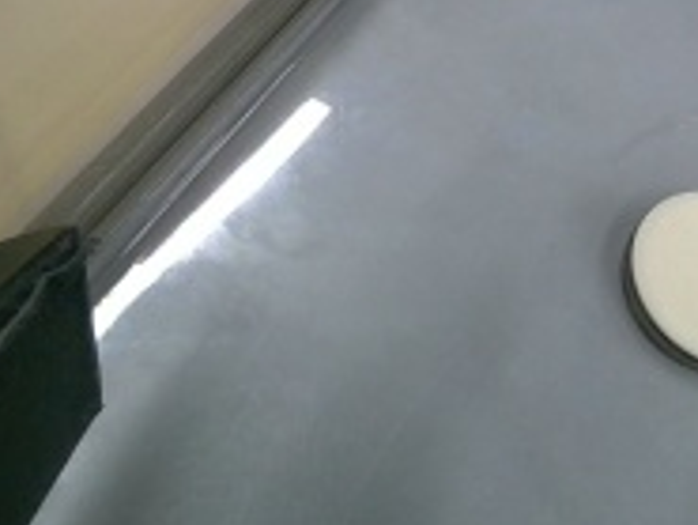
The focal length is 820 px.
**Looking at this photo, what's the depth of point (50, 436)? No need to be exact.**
around 8 centimetres

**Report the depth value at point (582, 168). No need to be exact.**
around 16 centimetres

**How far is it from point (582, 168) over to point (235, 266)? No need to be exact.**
around 7 centimetres

